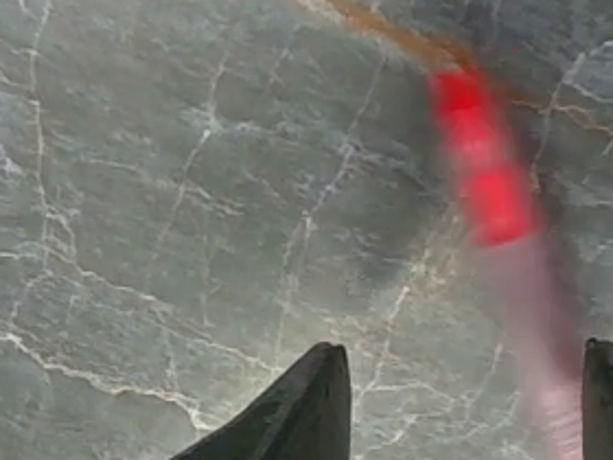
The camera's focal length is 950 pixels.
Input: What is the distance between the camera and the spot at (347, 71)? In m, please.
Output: It's roughly 0.138 m from the lens.
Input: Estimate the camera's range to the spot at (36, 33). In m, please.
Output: Its depth is about 0.147 m.
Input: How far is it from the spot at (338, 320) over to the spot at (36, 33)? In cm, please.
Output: Roughly 6.4 cm.
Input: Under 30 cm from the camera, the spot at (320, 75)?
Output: yes
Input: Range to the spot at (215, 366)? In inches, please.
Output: 6.8 in.
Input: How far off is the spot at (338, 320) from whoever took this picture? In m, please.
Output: 0.163 m, roughly.
